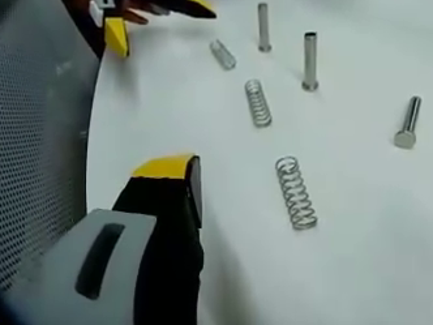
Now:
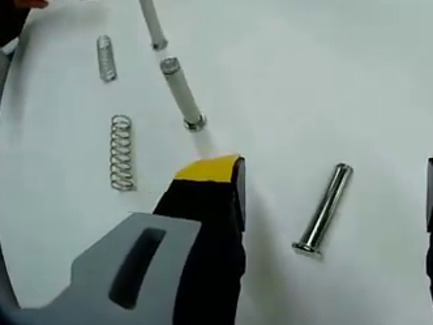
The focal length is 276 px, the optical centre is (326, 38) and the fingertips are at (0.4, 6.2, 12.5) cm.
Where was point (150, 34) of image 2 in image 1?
[260, 39]
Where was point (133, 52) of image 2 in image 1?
[242, 53]
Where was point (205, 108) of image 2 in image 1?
[313, 80]
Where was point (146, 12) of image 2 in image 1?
[261, 22]
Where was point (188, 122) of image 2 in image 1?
[305, 84]
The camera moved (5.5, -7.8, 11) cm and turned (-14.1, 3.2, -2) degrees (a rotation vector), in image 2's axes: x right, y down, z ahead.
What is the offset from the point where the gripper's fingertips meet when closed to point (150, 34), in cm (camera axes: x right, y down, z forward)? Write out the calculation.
In image 1: (260, 39)
Lens distortion: too large to triangulate
Estimated depth: about 20.5 cm
Right of the camera: about -15.3 cm
Down from the camera: about -0.3 cm
From the fingertips = (right, down, depth) - fingertips = (-15.3, -0.3, 20.5) - (0.4, 6.2, 12.5) = (-15.7, -6.5, 8.0) cm
If I closed now, would that point be between the fingertips? no
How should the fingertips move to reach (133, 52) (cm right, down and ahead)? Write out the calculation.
In image 1: (242, 53)
Lens distortion: too large to triangulate
Estimated depth: about 20.6 cm
Right of the camera: about -17.5 cm
Down from the camera: about 1.4 cm
From the fingertips = (right, down, depth) - fingertips = (-17.5, 1.4, 20.6) - (0.4, 6.2, 12.5) = (-17.9, -4.8, 8.1) cm
If I closed now, would that point be between the fingertips? no
